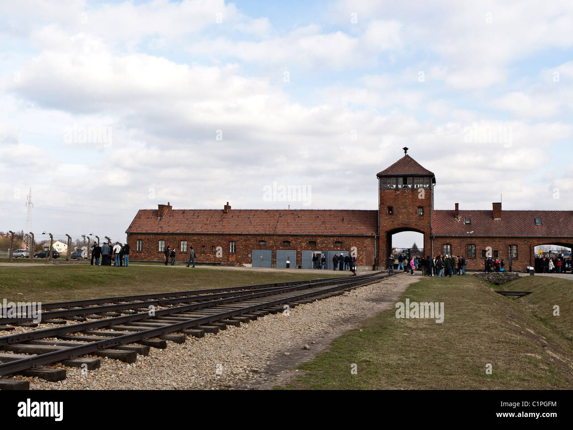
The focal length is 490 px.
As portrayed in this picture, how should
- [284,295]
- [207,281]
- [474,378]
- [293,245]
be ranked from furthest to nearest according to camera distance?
1. [293,245]
2. [207,281]
3. [284,295]
4. [474,378]

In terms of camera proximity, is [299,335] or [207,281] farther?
[207,281]

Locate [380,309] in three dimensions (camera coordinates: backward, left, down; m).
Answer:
(-15.42, -2.95, 2.96)

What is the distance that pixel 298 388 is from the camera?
6195mm

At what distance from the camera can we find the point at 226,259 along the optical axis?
51.1m

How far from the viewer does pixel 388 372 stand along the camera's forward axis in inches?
282

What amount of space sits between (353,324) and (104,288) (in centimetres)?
1083

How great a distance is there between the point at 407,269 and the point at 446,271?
24.3ft

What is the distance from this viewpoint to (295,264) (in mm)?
49592

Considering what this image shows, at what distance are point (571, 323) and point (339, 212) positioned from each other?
3506 cm

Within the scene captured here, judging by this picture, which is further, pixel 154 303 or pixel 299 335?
pixel 154 303

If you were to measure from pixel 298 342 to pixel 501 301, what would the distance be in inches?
623

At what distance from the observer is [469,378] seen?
693 centimetres

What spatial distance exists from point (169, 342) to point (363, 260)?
4084cm

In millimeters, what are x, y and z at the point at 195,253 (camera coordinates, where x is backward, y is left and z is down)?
(-52357, 9684, 4153)

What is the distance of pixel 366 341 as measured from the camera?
9755 mm

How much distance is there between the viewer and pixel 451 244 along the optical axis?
48.3 metres

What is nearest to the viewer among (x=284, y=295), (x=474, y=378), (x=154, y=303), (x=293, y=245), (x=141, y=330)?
(x=474, y=378)

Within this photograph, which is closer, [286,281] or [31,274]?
[31,274]

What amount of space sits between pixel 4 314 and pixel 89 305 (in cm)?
261

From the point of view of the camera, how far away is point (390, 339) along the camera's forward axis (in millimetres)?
9958

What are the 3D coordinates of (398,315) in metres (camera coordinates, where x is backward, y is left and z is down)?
(-13.60, -3.10, 2.80)

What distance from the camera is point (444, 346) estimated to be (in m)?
9.34
